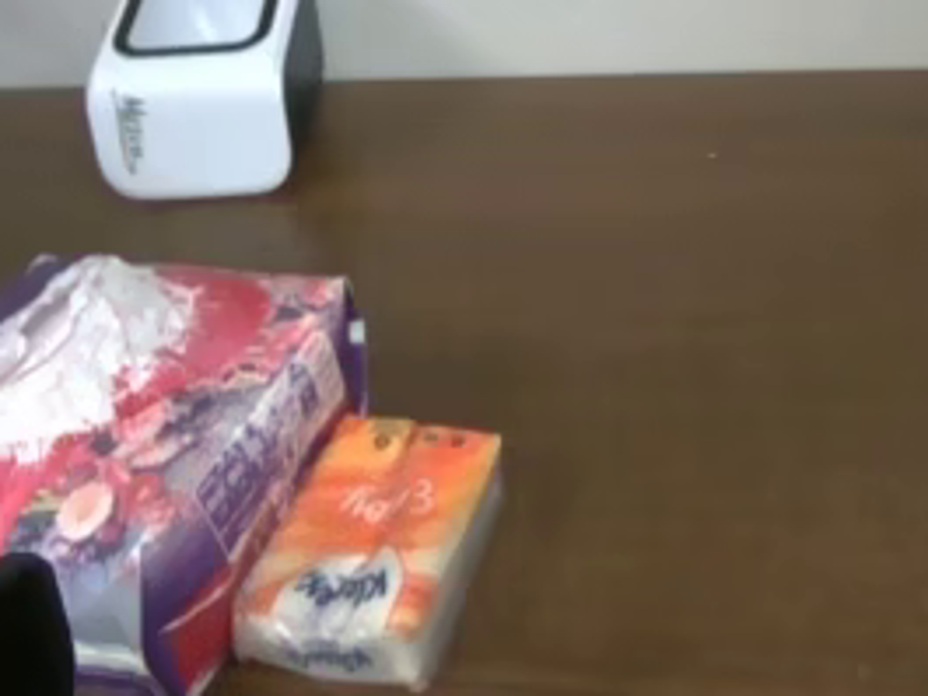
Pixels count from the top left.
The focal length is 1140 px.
The orange box is approximately 0.051 meters in width.
Lengthwise, the orange box comes in at around 0.074 meters.
